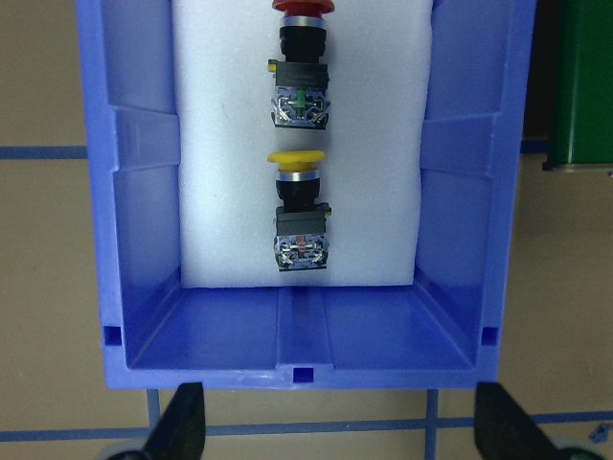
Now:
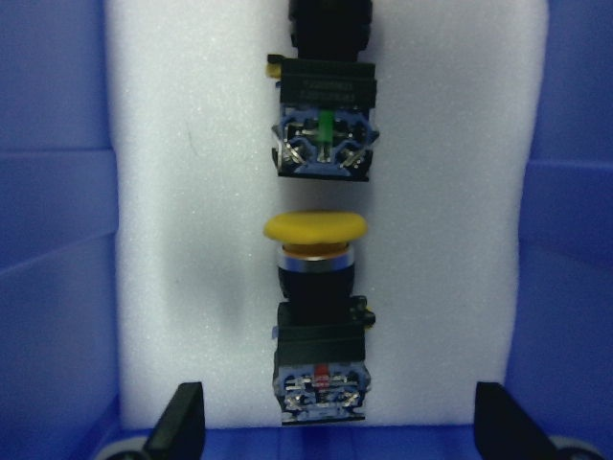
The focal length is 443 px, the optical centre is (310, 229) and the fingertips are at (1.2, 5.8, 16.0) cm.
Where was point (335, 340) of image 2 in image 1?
[309, 220]
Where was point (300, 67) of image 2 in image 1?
[286, 66]
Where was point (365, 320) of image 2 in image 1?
[325, 210]
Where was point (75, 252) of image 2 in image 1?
[157, 171]
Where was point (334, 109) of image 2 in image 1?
[305, 89]
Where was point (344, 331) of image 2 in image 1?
[313, 215]
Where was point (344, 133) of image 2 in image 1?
[311, 103]
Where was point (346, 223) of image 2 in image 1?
[314, 153]
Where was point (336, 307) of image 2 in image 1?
[309, 203]
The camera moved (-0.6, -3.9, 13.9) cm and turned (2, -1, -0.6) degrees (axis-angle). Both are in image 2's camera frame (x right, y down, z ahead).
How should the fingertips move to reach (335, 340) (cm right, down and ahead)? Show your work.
Same point in image 1: (309, 220)
Lens distortion: small
With the camera's turn undone = (309, 220) rotated by (-2, 1, 0.6) degrees = (317, 235)
Parallax in y = 235 - 340 = -105 px
Pixels from centre = 235 - 229 = 6 px
Depth = (focal length · move down - pixels from centre · move ahead) / parallax = (443 · (-3.9) - 6 · 13.9) / (-105) = (-1727.7 - 83.4) / (-105) = -1811.1 / (-105) = 17.2 cm
Right of the camera = (x - centre x) · depth / focal length = (335 - 310) · 17.2 / 443 = 1.0 cm
Down from the camera = (y - centre y) · depth / focal length = (340 - 229) · 17.2 / 443 = 4.3 cm
From the fingertips = (right, down, depth) - fingertips = (1.0, 4.3, 17.2) - (1.2, 5.8, 16.0) = (-0.2, -1.5, 1.2) cm
Between the fingers? maybe
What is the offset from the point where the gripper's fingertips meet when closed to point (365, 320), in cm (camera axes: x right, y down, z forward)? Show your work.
Same point in image 1: (325, 210)
Lens distortion: small
With the camera's turn undone = (325, 210) rotated by (-2, 1, 0.6) degrees = (333, 226)
Parallax in y = 226 - 320 = -94 px
Pixels from centre = 226 - 229 = -3 px
Depth = (focal length · move down - pixels from centre · move ahead) / parallax = (443 · (-3.9) - (-3) · 13.9) / (-94) = (-1727.7 - (-41.7)) / (-94) = -1686 / (-94) = 17.9 cm
Right of the camera = (x - centre x) · depth / focal length = (365 - 310) · 17.9 / 443 = 2.2 cm
Down from the camera = (y - centre y) · depth / focal length = (320 - 229) · 17.9 / 443 = 3.7 cm
From the fingertips = (right, down, depth) - fingertips = (2.2, 3.7, 17.9) - (1.2, 5.8, 16.0) = (1.0, -2.1, 1.9) cm
Between the fingers? no
